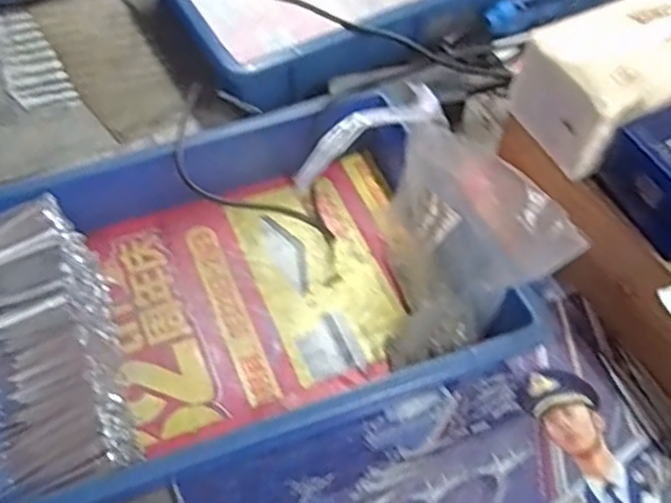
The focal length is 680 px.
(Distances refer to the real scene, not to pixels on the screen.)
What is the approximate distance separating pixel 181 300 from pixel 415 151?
231 mm

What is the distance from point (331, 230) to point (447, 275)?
0.444 ft

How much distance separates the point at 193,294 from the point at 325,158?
216 millimetres

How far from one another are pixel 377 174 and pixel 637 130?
0.243m

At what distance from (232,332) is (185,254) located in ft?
0.301

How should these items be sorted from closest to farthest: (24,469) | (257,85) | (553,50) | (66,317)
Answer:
(24,469) → (66,317) → (553,50) → (257,85)

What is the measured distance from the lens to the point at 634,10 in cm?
54.9

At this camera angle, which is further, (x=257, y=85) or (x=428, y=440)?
(x=257, y=85)

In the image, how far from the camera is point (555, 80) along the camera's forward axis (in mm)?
538

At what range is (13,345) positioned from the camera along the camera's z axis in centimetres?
47.7

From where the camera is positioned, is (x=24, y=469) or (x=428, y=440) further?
(x=428, y=440)

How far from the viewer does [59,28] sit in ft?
2.571

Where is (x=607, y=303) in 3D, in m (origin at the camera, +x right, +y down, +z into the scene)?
(0.224, 0.045, 0.603)

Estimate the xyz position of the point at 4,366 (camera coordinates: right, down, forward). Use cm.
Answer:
(-24.3, 8.4, 47.1)

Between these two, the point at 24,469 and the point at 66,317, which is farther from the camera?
the point at 66,317

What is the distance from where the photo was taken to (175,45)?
0.770m

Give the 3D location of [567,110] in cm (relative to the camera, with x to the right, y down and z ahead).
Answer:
(16.7, -10.2, 53.6)

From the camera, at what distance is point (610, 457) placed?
21.14 inches

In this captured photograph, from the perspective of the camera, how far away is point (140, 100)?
734 millimetres

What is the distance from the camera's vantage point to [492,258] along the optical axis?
514mm

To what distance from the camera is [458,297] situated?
0.533 meters

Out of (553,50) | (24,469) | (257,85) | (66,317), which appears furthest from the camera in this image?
(257,85)
